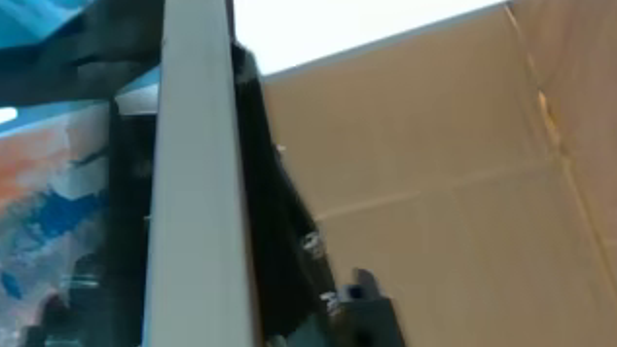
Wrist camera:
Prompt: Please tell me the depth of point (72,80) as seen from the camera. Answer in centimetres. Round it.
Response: 86 centimetres

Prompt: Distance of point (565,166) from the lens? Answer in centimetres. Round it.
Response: 85 centimetres

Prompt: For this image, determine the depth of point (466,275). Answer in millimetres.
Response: 841 millimetres

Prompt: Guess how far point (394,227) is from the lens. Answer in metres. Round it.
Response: 0.87 metres

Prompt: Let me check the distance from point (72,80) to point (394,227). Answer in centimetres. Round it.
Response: 49 centimetres

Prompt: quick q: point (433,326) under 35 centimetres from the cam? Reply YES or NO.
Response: NO

